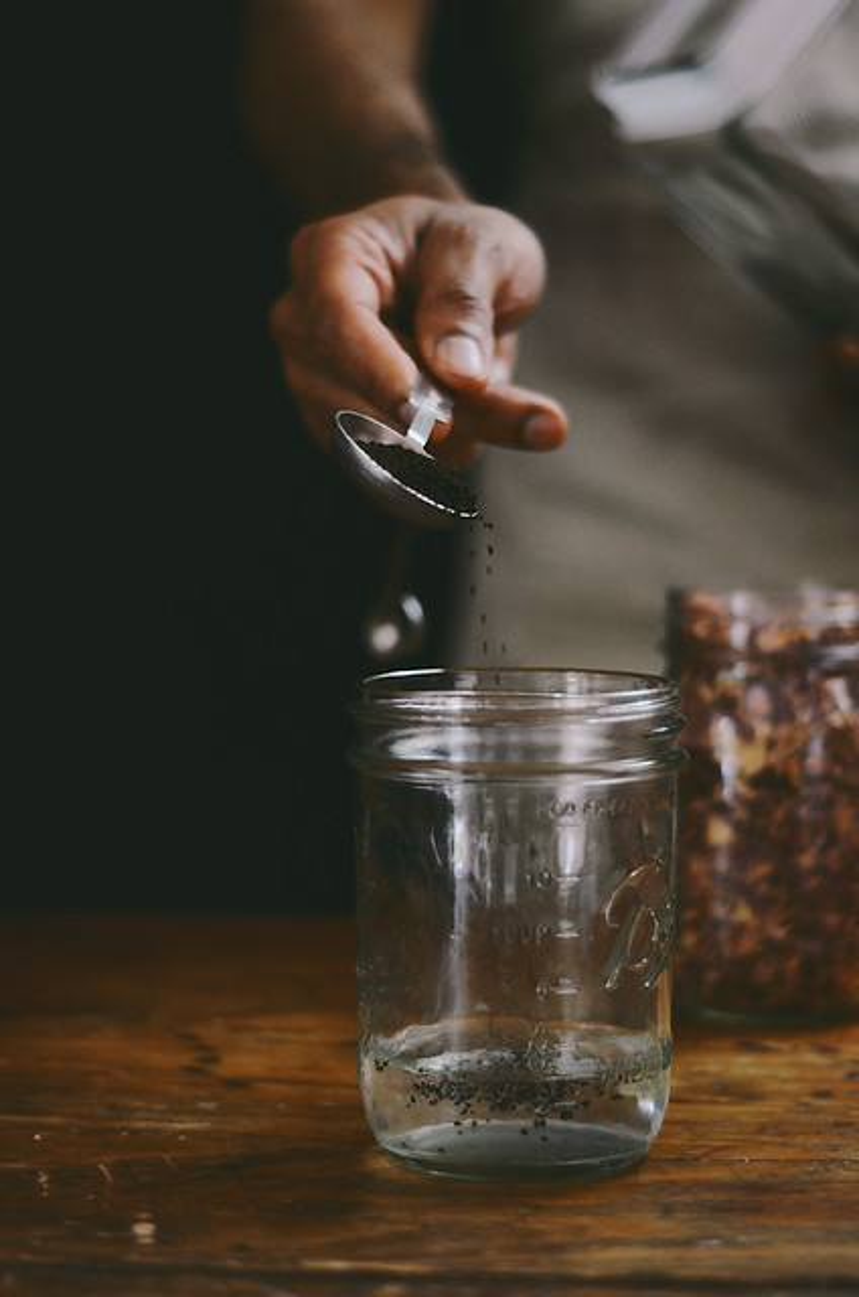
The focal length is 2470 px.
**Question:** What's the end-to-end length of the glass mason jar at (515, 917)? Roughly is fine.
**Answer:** 13 centimeters

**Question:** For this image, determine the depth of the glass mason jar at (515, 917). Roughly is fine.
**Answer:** 63 centimeters

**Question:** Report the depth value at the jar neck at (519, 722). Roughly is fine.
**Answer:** 62 centimeters

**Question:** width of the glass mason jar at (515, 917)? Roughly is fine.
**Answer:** 8 centimeters

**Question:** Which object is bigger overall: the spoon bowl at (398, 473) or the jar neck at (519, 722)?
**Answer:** the jar neck

